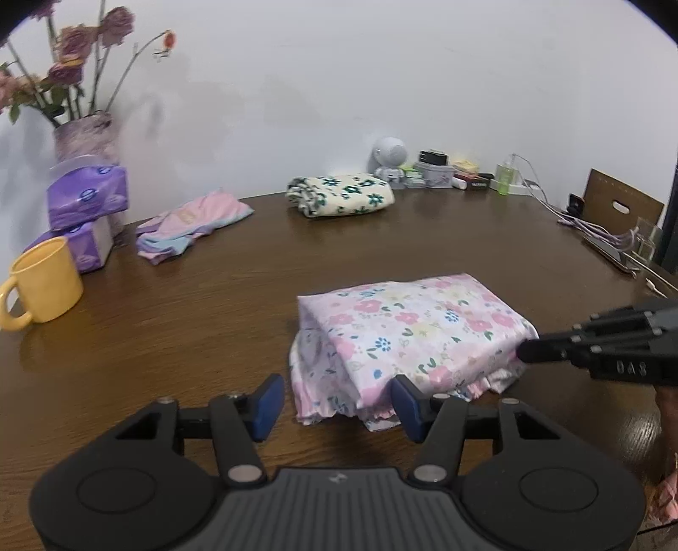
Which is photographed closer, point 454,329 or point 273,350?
point 454,329

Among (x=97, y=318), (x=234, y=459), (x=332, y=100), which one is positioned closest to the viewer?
(x=234, y=459)

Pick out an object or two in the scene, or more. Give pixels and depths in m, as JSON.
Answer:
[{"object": "plain white wall", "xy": [382, 85], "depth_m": 0.651}]

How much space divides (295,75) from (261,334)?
1.995 ft

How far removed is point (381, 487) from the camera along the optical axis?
2.17 inches

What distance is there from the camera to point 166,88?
0.449m

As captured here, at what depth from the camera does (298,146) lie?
2.160ft

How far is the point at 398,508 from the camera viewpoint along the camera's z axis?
49 millimetres

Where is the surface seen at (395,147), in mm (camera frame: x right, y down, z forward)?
(136, -389, 692)

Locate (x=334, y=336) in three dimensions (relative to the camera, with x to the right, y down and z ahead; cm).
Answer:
(-0.2, 1.6, 16.5)

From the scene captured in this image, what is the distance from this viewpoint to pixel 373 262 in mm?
397

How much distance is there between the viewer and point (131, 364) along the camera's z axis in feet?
0.754

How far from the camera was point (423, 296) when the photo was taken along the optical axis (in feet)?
0.729

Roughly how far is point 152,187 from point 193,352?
1.637 ft

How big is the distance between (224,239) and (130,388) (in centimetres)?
29.3

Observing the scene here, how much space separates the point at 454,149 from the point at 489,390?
34.82 inches

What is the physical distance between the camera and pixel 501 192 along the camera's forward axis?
2.790ft

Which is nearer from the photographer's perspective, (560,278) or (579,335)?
(579,335)
